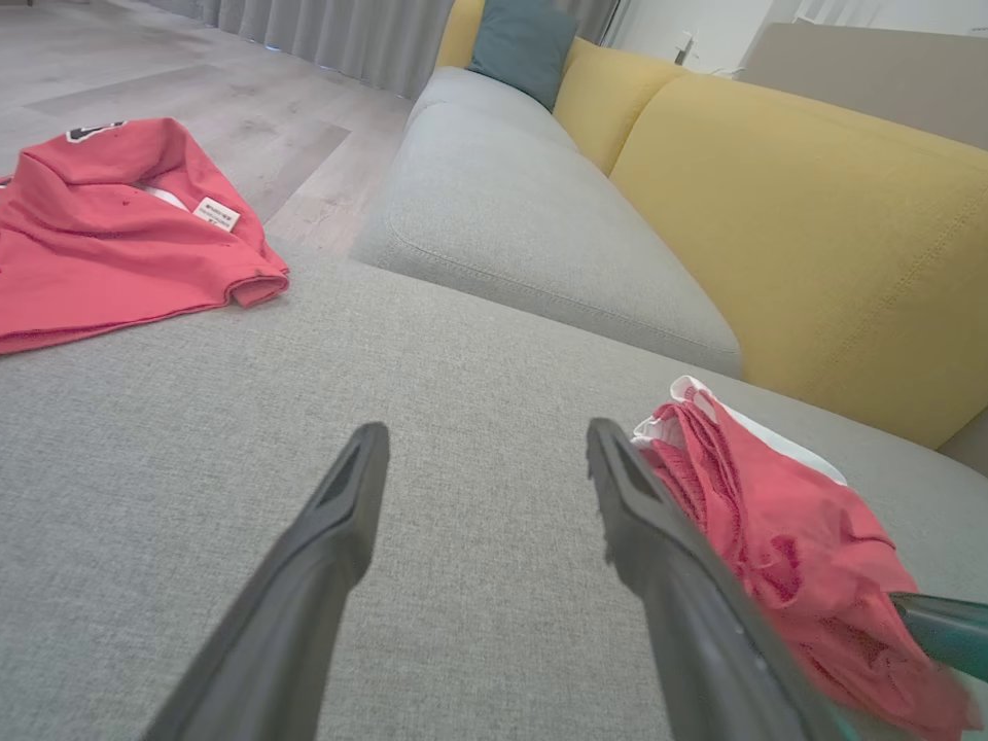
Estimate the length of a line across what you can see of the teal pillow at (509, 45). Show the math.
Real size ~ 44.2 cm
Edges: (476, 35), (564, 61)
Apparent size = sqrt((564 - 476)**2 + (61 - 35)**2) = 92 px
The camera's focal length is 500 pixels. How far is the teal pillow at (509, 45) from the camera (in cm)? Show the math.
Depth = focal length * real size / apparent size = 500 * 44.2 / 92 = 240.2 cm
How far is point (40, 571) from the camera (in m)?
0.17
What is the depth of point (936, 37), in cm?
94.2
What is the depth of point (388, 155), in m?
2.09
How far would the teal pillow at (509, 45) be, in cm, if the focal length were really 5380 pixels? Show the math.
Depth = focal length * real size / apparent size = 5380 * 44.2 / 92 = 2584.7 cm
